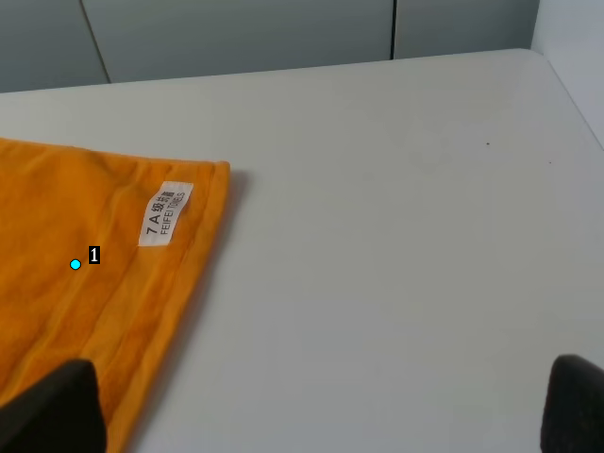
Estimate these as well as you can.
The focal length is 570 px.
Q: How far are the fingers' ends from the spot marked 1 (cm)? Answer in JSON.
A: {"value_cm": 39.4}
